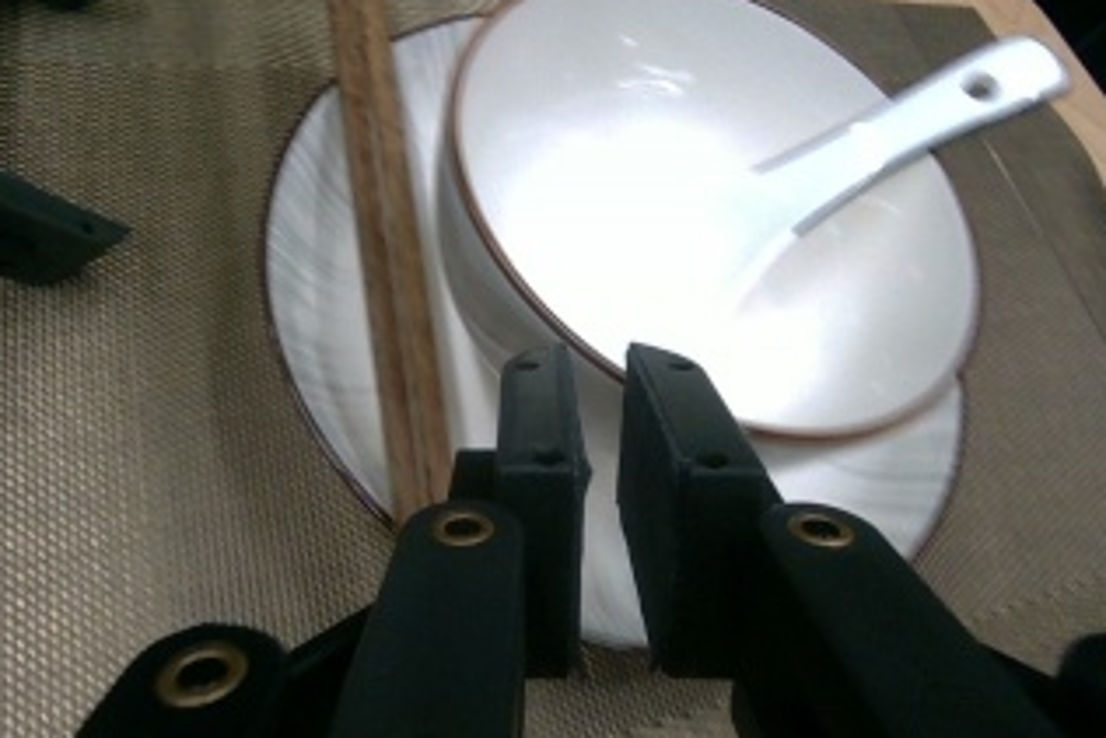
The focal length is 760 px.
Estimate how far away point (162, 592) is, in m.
0.16
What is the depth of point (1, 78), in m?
0.20
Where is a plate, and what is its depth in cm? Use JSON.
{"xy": [880, 473], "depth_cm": 19.3}
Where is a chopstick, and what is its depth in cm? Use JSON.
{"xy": [400, 316], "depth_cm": 15.7}
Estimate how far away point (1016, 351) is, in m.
0.26
